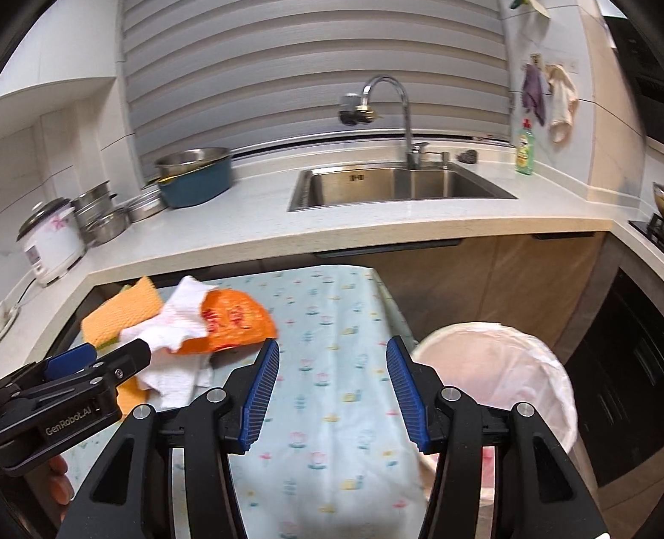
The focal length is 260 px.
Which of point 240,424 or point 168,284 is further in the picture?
point 168,284

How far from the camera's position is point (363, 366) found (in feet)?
0.947

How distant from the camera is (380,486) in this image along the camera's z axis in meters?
0.171

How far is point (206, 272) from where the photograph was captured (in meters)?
0.493

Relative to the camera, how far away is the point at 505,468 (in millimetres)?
48

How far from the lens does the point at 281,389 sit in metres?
0.274

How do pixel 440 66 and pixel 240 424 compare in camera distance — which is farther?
pixel 440 66

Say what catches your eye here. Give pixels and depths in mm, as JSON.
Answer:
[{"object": "white-lined trash bin", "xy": [501, 368], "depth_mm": 334}, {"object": "wrapper", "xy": [233, 321], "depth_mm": 307}, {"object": "table", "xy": [331, 440], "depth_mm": 217}]

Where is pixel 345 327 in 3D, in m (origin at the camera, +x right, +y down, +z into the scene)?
(0.018, 0.078, 0.345)

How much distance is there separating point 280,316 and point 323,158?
71.8 cm

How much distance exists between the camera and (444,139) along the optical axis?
0.909 metres

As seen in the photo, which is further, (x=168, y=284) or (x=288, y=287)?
(x=168, y=284)

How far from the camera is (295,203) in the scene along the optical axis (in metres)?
0.591

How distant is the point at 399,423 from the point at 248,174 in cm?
95.3

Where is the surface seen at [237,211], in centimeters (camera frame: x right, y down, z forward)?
(-23.1, -14.2, 60.7)

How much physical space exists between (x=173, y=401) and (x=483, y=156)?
1233 mm

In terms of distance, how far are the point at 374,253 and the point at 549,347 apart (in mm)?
926

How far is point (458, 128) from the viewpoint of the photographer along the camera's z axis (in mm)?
898
